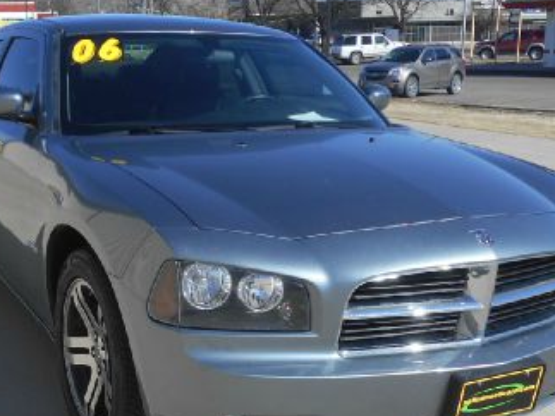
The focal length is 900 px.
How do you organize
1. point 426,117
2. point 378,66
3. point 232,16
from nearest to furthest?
point 426,117
point 378,66
point 232,16

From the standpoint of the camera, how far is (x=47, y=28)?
4.39 meters

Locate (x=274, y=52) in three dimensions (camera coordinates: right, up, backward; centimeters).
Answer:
(-2, 78, -458)

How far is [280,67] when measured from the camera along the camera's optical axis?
4505mm

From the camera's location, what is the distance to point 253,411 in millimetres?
2588

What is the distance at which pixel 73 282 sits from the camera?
323 centimetres

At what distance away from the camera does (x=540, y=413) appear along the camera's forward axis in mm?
3744

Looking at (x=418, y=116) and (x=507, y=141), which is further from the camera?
(x=418, y=116)

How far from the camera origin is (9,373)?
3.99 metres

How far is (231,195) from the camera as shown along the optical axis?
295 cm

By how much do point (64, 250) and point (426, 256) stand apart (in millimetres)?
1473

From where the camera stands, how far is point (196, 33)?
4.42 meters

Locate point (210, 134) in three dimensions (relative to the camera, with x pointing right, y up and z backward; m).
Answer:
(-0.28, 0.30, -3.77)

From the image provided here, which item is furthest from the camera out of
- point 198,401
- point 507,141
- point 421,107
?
point 421,107

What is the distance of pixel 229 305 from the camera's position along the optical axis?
2633 mm

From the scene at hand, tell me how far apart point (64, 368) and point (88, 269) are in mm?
534

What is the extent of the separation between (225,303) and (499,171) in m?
1.46

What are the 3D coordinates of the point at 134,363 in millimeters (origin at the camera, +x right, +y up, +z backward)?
(-448, -488, -2783)

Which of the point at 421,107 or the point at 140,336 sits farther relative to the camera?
the point at 421,107

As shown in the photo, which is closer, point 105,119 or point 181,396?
point 181,396

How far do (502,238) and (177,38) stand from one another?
2.07 m

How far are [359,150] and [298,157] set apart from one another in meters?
0.31

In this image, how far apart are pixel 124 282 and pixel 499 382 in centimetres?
121
